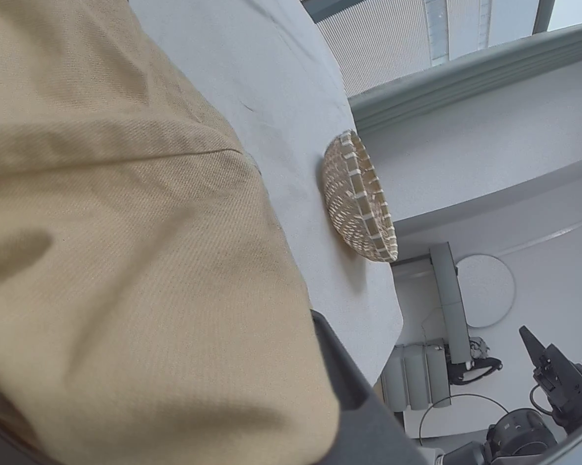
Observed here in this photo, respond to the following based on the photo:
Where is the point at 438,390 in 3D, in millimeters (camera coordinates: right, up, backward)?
(1132, -1289, -1724)

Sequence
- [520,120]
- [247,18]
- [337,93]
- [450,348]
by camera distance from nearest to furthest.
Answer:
[247,18]
[337,93]
[520,120]
[450,348]

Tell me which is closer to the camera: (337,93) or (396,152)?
(337,93)

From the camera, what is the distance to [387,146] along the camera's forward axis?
5.795ft

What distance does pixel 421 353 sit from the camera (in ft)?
6.106

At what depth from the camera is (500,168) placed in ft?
4.574

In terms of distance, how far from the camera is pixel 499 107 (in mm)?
1379

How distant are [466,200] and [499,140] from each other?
505 mm

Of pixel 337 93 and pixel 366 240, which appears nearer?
pixel 366 240

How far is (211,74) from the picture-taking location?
0.740 ft

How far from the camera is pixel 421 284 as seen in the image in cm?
217.0

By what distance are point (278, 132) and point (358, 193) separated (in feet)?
0.500

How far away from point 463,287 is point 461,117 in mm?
1402

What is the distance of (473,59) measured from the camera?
1147 millimetres

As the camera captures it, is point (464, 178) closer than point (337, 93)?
No

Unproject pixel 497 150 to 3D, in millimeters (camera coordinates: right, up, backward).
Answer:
(1444, 495, -1399)

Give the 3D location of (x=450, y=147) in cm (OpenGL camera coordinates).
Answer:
(114.5, 56.5, -156.2)

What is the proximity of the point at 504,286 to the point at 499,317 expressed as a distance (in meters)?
0.262

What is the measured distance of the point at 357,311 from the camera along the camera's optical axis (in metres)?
0.461

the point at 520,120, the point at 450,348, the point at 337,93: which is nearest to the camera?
the point at 337,93

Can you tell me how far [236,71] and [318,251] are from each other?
26.7cm

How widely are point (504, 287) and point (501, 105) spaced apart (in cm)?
148.2

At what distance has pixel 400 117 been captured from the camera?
65.79 inches
